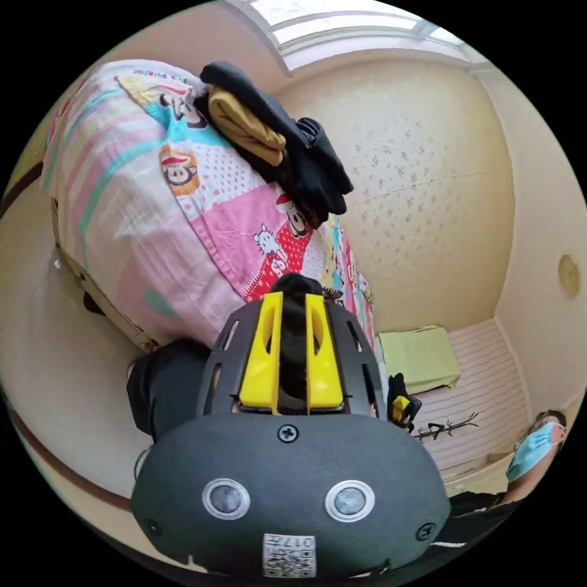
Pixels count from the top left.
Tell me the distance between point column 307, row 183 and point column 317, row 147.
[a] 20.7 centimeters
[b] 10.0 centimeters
b
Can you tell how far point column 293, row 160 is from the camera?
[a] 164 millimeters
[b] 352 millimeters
b
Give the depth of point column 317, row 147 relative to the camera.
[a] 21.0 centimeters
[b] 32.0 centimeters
b
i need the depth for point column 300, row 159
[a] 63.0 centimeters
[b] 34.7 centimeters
b
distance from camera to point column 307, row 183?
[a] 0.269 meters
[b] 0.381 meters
b
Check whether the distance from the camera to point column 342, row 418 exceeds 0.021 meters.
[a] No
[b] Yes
b
